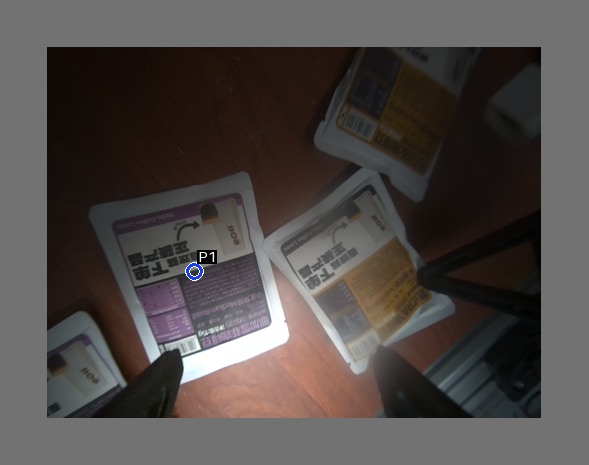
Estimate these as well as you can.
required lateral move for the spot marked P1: left
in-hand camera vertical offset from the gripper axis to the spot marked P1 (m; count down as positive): -0.003
